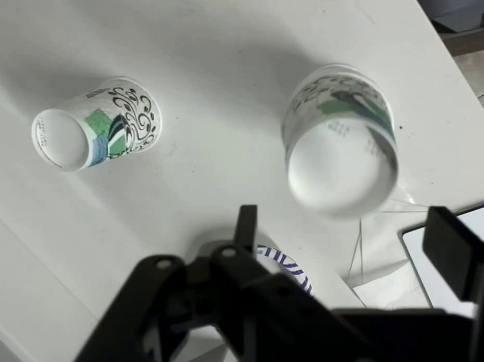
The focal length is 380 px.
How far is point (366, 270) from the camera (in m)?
0.465
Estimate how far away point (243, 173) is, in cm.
44.8
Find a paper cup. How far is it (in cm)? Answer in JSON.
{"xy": [102, 125], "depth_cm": 35.5}
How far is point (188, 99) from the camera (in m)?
0.427
